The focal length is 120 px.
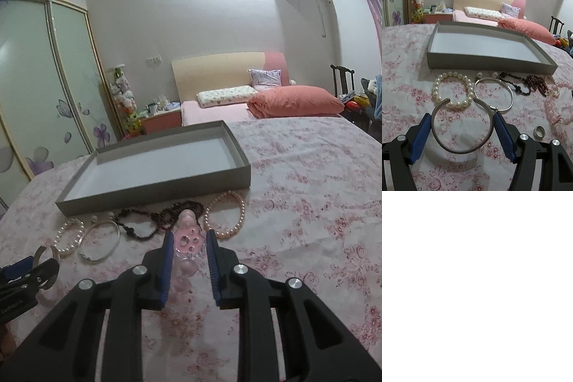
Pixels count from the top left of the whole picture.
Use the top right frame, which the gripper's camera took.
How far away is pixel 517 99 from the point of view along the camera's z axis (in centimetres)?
19.7

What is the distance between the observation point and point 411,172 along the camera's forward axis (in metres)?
0.092

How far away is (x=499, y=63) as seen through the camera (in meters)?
0.218

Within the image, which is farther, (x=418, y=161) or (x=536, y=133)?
(x=536, y=133)

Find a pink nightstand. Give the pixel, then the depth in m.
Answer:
(437,16), 1.489 m

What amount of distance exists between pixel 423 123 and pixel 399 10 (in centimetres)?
203.2

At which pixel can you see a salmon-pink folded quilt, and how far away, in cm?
(527, 28), 108.8 cm

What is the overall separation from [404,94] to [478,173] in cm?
14.9

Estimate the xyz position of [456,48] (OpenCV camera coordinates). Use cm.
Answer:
(-4.9, -11.2, 26.0)

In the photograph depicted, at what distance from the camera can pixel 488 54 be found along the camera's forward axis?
27.2cm

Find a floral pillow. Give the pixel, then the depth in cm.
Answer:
[482,13], 151.3 cm

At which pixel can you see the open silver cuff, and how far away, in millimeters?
(461, 128), 143 millimeters

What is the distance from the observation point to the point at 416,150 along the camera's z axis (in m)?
0.066

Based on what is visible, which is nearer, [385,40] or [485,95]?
[485,95]

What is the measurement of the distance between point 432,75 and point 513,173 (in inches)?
7.70

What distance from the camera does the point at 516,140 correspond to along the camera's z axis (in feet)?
0.249

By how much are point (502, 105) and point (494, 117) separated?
0.070 meters

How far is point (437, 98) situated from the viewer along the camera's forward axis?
15.7cm

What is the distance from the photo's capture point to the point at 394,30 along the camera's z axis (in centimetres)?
28.8

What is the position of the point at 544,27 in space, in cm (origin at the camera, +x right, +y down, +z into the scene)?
(95.7, -87.7, 120.2)

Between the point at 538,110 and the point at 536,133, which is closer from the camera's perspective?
the point at 536,133
